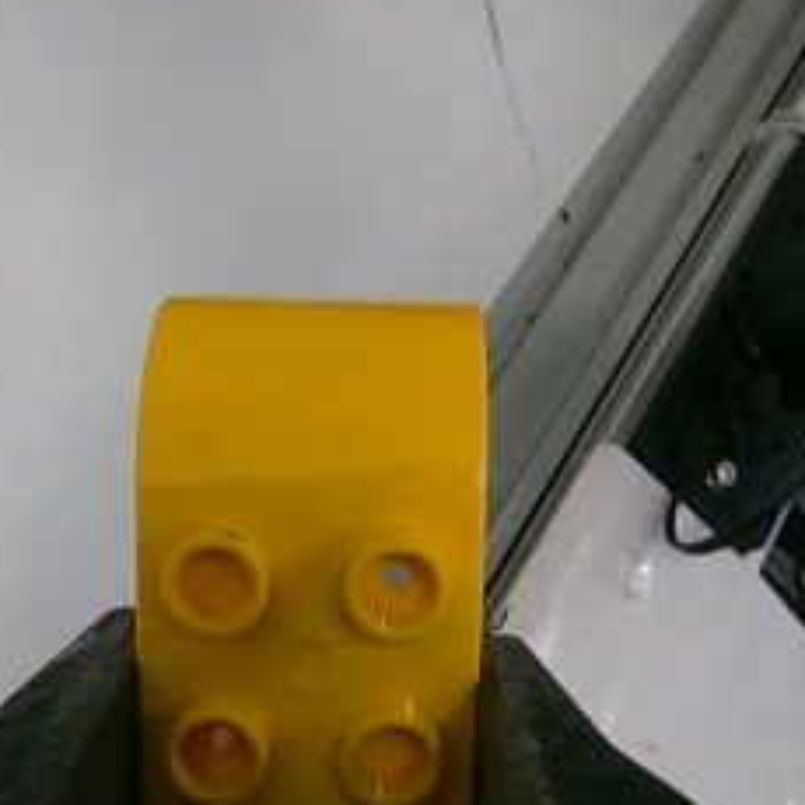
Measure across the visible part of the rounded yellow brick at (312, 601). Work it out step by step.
True span: about 3.2 cm
Edges: (138, 597), (481, 605)
Span in the image = sqrt((481 - 138)^2 + (605 - 597)^2) = 343 px
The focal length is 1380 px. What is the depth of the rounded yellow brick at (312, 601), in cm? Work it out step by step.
Distance from the camera = focal length * true span / span in the image = 1380 * 3.2 / 343 = 12.9 cm
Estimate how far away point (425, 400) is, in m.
0.128
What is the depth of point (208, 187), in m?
0.486
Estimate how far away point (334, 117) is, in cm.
51.8
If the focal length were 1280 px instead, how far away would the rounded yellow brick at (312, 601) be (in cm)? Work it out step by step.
Distance from the camera = focal length * true span / span in the image = 1280 * 3.2 / 343 = 11.9 cm
